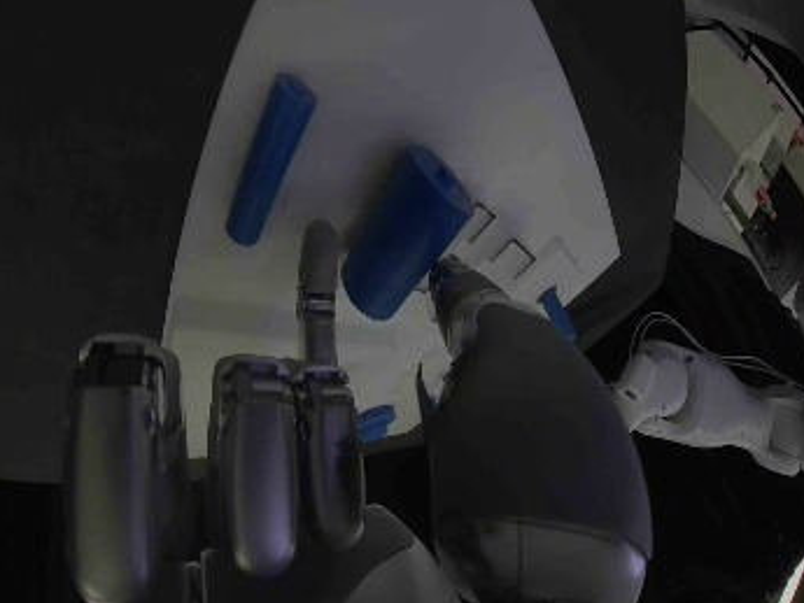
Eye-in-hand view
the thin cylinder near (273, 157) end-to-end length = 52 mm
the thin cylinder near (273, 157)–the thick cylinder near (404, 231) distance = 53 mm
